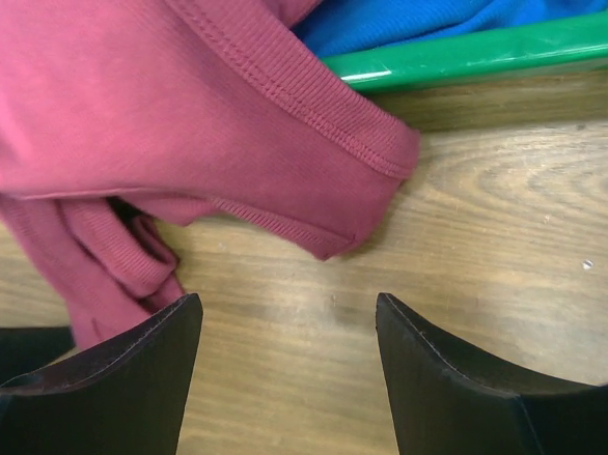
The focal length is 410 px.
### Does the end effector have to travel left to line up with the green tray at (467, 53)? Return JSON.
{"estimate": false}

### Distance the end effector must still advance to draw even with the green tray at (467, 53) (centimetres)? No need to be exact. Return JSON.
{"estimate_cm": 4}

